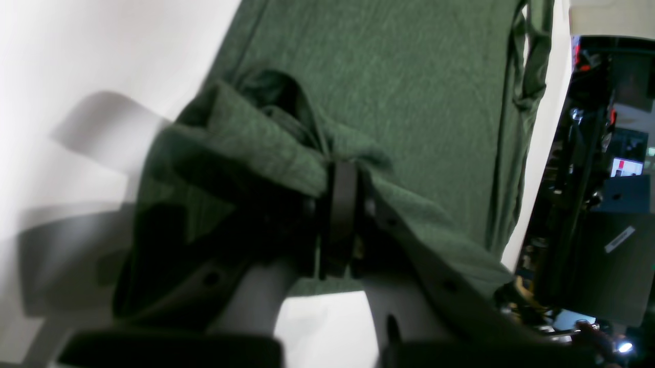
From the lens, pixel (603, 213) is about 0.722 m away.
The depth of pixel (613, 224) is 0.700 m.
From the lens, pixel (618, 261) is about 0.667 m away.
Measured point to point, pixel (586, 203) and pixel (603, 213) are 0.041 m apart.
